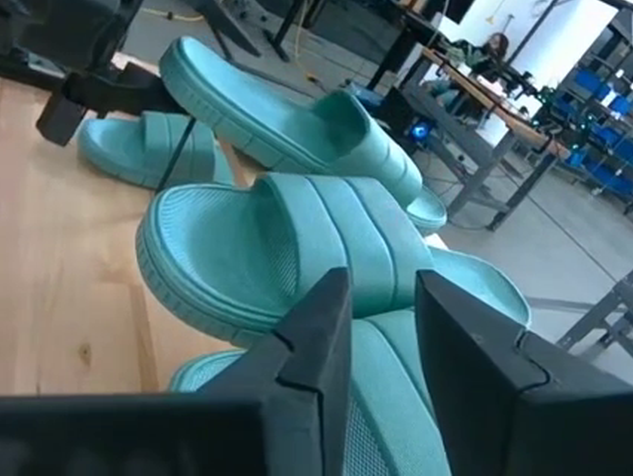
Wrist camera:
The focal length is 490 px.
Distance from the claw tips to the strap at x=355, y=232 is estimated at 127 millimetres.
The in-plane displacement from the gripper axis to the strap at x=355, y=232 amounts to 7 millimetres left and 40 millimetres down.
